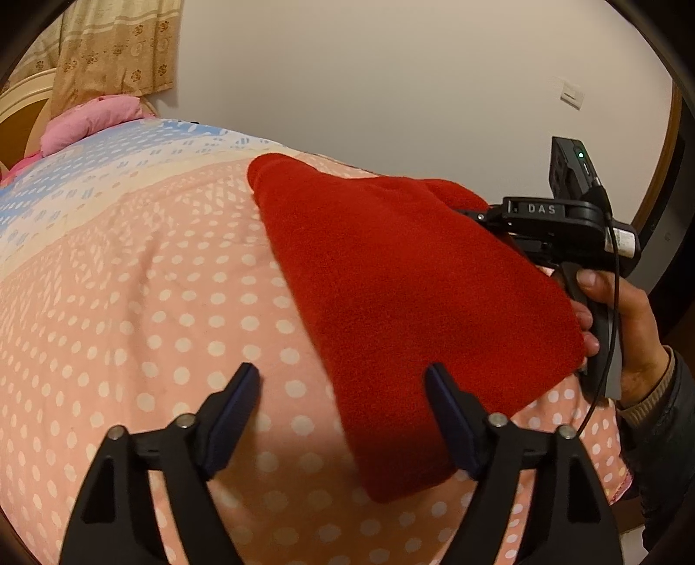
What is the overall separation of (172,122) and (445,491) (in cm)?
104.0

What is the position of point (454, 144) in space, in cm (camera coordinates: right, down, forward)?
(50.5, -66.9, 95.4)

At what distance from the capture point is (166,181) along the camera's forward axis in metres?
0.29

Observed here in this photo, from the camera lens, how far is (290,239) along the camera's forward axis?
16.0 cm

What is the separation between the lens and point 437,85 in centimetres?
81.2

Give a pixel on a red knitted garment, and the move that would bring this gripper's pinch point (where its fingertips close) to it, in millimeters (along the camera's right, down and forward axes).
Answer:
(403,295), offset (33, -35, 3)

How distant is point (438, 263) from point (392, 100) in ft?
4.00

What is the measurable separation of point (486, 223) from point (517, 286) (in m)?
0.06

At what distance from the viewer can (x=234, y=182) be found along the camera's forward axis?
0.31 metres

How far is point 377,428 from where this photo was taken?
0.346 ft

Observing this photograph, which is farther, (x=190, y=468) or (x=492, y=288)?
(x=492, y=288)

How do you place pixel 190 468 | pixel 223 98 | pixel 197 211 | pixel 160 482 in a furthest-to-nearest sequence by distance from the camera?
pixel 223 98, pixel 197 211, pixel 160 482, pixel 190 468

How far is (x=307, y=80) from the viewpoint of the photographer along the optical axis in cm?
109.0

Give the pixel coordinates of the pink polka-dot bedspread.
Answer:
(152,312)

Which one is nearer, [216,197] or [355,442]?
[355,442]

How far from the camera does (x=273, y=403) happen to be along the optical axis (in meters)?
0.12

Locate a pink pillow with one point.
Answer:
(91, 122)

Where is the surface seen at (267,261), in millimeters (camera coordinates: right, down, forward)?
(-53, -26, 191)

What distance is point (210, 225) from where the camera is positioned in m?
0.23

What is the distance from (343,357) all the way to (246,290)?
0.09m
